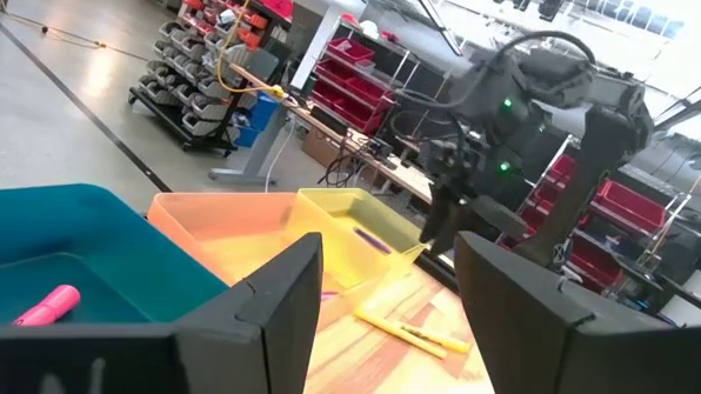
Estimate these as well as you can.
in-plane offset from the gripper's centerline to the pink marker @ <60, 301> - Left 0.219 m, down 0.111 m
jaw tip to the yellow marker @ <379, 322> distance - 0.412 m
the pink marker @ <60, 301> ahead of fingertips along the tool axis - 0.123 m
